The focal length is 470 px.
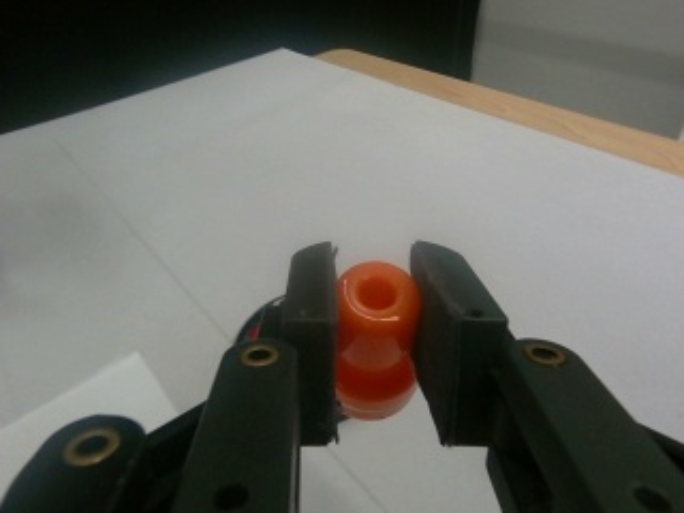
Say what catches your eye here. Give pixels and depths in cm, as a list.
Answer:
- small orange stamp (372, 345): 9.2 cm

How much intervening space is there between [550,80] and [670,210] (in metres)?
1.494

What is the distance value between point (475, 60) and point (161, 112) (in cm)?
152.6

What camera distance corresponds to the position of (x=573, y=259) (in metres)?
0.260

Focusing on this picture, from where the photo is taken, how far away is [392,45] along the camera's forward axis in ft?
3.578

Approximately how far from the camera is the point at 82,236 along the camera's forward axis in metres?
0.302

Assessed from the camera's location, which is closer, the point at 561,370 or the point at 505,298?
the point at 561,370

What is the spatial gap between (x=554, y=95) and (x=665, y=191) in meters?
1.473

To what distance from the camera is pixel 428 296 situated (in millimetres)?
89

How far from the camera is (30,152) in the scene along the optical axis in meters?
0.398

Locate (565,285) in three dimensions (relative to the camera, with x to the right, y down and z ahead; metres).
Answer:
(0.117, 0.015, 0.245)

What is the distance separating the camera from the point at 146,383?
0.211m

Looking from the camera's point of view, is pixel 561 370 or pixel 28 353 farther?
pixel 28 353

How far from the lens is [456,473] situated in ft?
0.569

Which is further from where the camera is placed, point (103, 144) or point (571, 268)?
point (103, 144)

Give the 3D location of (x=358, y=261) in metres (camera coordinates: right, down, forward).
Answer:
(0.009, 0.003, 0.268)

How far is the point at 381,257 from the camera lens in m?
0.269

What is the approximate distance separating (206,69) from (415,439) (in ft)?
1.926
